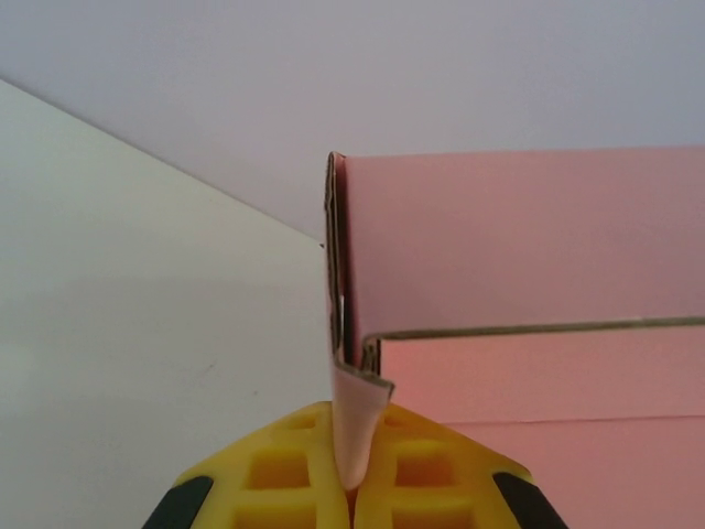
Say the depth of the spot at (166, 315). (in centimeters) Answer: 32.7
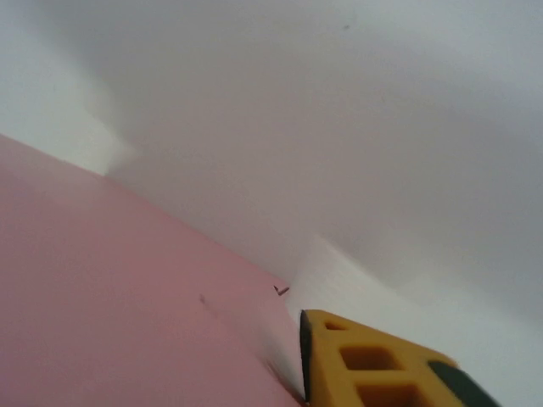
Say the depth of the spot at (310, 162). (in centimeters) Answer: 19.8
